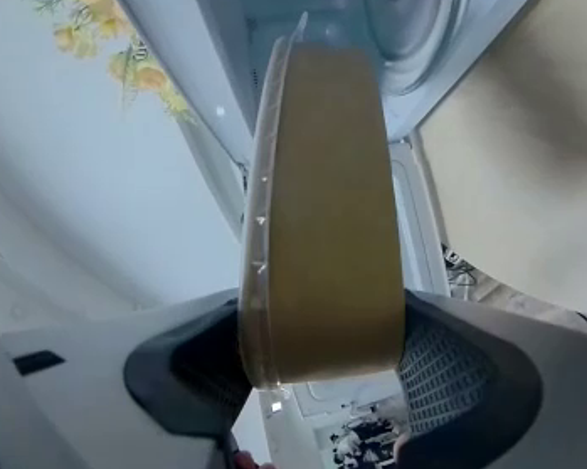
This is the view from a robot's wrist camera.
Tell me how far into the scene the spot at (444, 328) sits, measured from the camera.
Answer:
Around 7.5 centimeters
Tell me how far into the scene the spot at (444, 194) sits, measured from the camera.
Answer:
Around 29.9 centimeters
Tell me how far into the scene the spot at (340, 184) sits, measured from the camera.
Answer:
Around 9.9 centimeters
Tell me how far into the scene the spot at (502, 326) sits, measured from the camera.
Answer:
Around 6.6 centimeters
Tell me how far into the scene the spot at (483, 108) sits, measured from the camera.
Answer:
Around 18.3 centimeters
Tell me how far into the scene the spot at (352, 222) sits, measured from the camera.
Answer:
Around 9.7 centimeters
